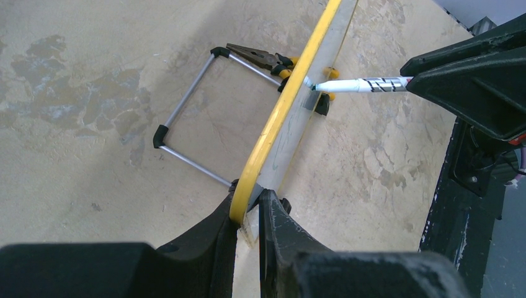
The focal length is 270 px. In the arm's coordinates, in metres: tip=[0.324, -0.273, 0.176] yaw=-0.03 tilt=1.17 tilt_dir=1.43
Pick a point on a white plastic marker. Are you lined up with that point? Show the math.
White plastic marker: pixel (368, 84)
Going straight down, the gripper lands at: (220, 216)
Gap right in the image ≈ 0.075 m
Gap up in the image ≈ 0.076 m
Image right, in the arm's axes = (cos(yaw), sin(yaw)) = (cos(-0.03), sin(-0.03)) = (1.000, -0.030)
Image up, in the arm's axes = (-sin(yaw), cos(yaw)) = (0.030, 1.000)
Move = gap right × image right + gap up × image up = 0.075 × (1.000, -0.030) + 0.076 × (0.030, 1.000) = (0.077, 0.074) m
Goal = tip + move = (0.324, -0.273) + (0.077, 0.074) = (0.401, -0.199) m
Distance to move = √(0.077² + 0.074²) = 0.107 m
Lined up (within 0.02 m)? 0.107 ≥ 0.02, so no
